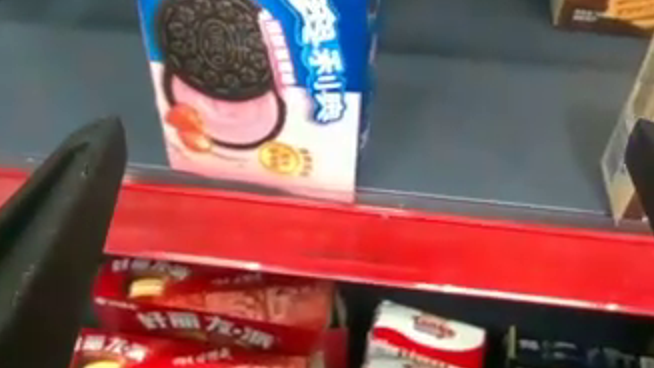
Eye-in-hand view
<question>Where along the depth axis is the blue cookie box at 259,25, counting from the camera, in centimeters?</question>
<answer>26.8 cm.</answer>
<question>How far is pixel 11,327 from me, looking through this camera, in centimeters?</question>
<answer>7.8 cm.</answer>
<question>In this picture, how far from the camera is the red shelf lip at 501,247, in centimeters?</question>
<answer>33.3 cm.</answer>
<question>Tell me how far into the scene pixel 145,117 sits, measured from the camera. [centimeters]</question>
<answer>37.0 cm.</answer>
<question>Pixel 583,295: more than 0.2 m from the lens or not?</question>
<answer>Yes.</answer>
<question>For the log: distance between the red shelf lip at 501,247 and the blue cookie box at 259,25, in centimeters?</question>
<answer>16.5 cm.</answer>
